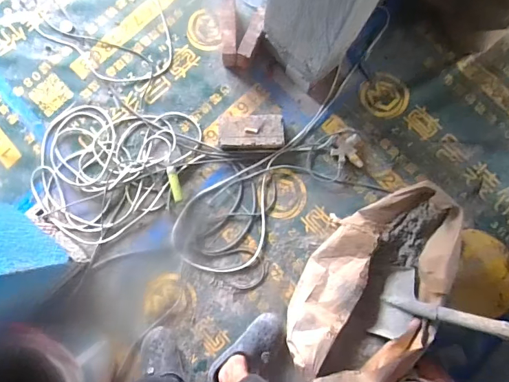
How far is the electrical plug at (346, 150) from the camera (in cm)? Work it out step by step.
Endpoints: (355, 133), (355, 166)
Actual size ≈ 10.9 cm
Size in pixels = 166 − 133 = 33 px
Focal length ≈ 410 px
Depth = focal length × actual size / size in pixels = 410 × 10.9 / 33 = 135.4 cm
